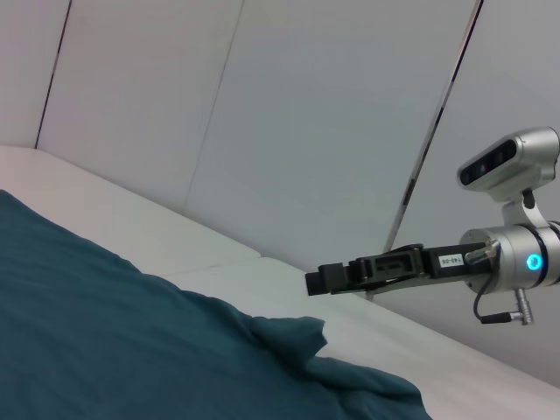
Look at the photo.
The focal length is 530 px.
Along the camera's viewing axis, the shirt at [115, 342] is 44.4 cm out.
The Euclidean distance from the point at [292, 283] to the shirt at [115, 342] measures 36.8 cm.
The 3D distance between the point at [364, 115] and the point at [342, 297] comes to 27.5 cm.
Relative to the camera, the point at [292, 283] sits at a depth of 77.6 cm.
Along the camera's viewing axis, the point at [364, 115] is 80.7 cm out.
